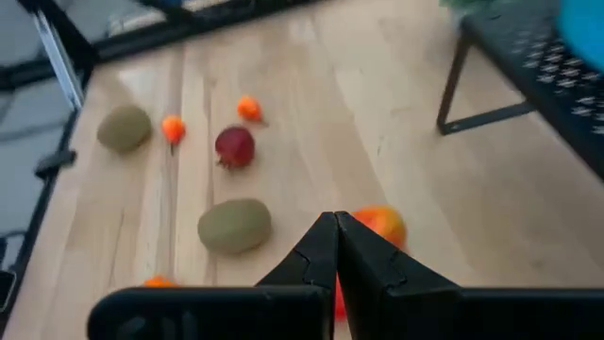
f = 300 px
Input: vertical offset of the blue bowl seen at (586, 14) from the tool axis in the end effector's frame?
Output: Up: 79 mm.
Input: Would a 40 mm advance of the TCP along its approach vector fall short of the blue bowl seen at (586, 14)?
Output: Yes.
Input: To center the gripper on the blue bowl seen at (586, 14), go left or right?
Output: Right.
